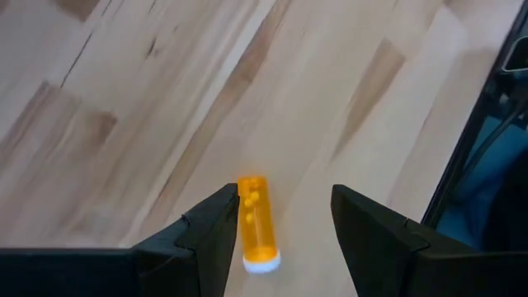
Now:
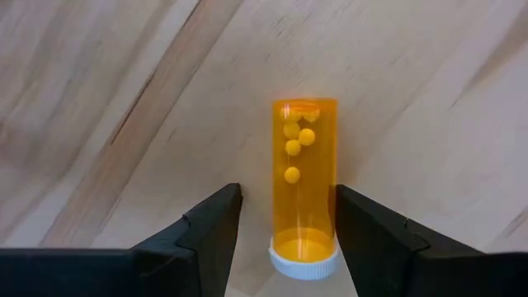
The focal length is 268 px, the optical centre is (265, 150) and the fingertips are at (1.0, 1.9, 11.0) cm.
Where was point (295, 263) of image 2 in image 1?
[256, 263]
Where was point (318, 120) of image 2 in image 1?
[259, 187]
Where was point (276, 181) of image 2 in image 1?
[242, 222]
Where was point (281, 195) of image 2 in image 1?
[244, 233]
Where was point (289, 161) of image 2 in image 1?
[247, 211]
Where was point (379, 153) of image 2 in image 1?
[292, 204]
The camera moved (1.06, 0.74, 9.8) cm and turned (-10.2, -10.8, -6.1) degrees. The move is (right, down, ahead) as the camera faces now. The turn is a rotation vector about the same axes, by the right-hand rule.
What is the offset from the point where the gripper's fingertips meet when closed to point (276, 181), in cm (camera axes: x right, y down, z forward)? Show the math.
Match in image 1: (242, 222)
Lens distortion: small, but the point shifts too little to triangulate reliably
Depth ≈ 10.0 cm
Right of the camera = (x - centre x) × depth / focal length = (276 - 265) × 10.0 / 268 = 0.4 cm
Down from the camera = (y - centre y) × depth / focal length = (181 - 150) × 10.0 / 268 = 1.2 cm
From the fingertips = (right, down, depth) - fingertips = (0.4, 1.2, 10.0) - (1.0, 1.9, 11.0) = (-0.6, -0.7, -1.0) cm
Between the fingers? maybe
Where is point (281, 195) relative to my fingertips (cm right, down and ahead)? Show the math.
Match in image 1: (244, 233)
Lens distortion: small
Corrected for the turn = (244, 233) rotated by (10.2, 10.8, 6.1) degrees = (289, 183)
Shift in y = 183 - 195 = -12 px
Pixels from centre = 183 - 150 = 33 px
Depth = (focal length × move down - pixels from centre × move ahead) / shift = (268 × 0.74 - 33 × 9.8) / (-12) = (198.32 - 323.4) / (-12) = -125.08 / (-12) = 10.4 cm
Right of the camera = (x - centre x) × depth / focal length = (281 - 265) × 10.4 / 268 = 0.6 cm
Down from the camera = (y - centre y) × depth / focal length = (195 - 150) × 10.4 / 268 = 1.7 cm
From the fingertips = (right, down, depth) - fingertips = (0.6, 1.7, 10.4) - (1.0, 1.9, 11.0) = (-0.4, -0.2, -0.6) cm
Between the fingers? yes
